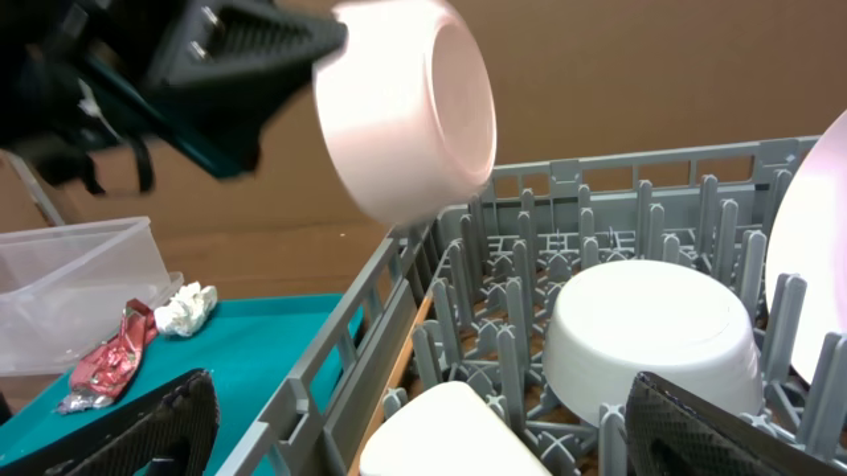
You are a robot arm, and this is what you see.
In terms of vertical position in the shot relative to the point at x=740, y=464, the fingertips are further up.
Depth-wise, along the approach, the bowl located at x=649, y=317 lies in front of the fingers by 11.7 cm.
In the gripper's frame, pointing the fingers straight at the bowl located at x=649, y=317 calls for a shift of 12.1 cm right and 6.2 cm down.
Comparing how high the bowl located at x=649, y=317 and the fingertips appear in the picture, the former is higher.
